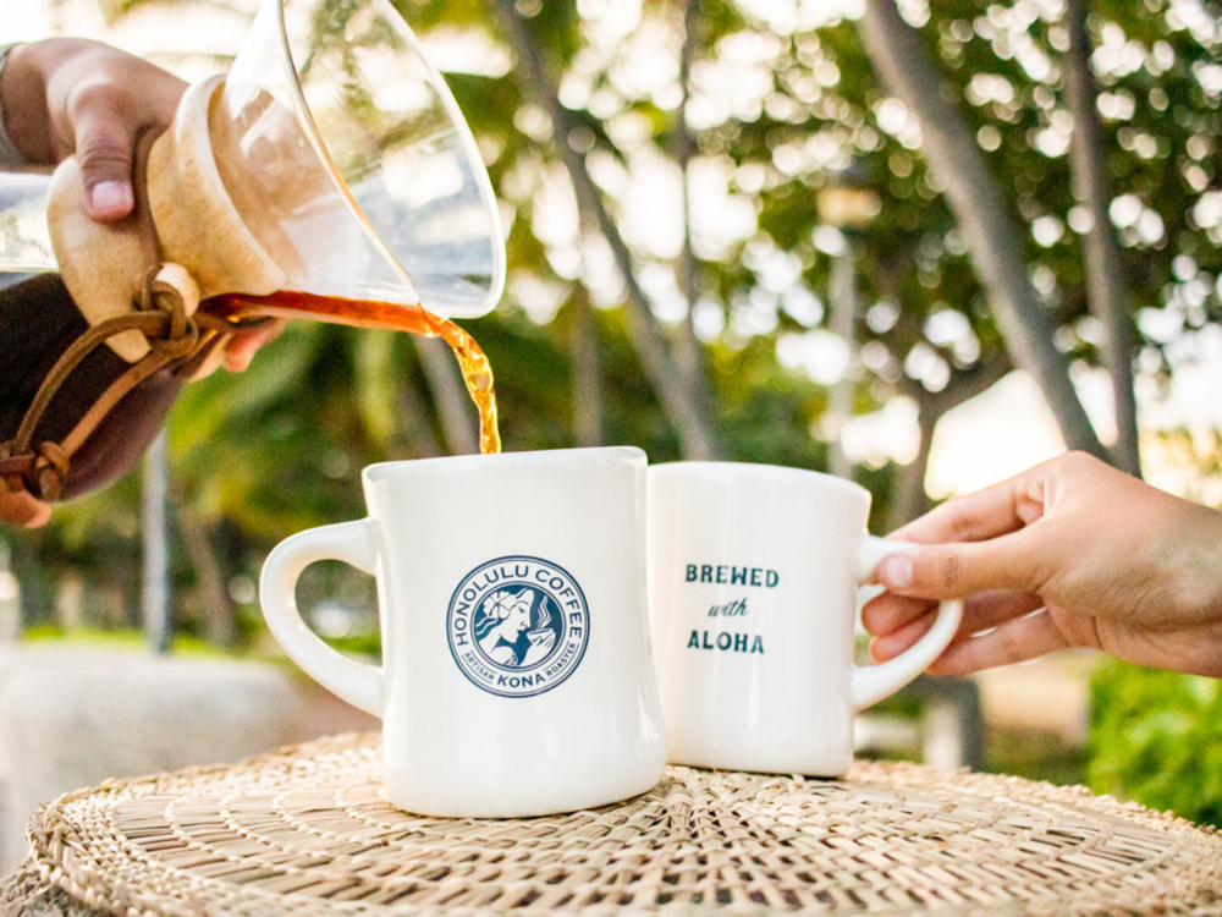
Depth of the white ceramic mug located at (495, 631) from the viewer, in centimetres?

42.7cm

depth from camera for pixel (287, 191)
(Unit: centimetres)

45.9cm

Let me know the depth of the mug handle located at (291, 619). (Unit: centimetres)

46.4cm

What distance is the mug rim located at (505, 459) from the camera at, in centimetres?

42.5cm

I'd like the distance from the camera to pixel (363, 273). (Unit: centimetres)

47.6cm

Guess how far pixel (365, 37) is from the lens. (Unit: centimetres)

54.0cm

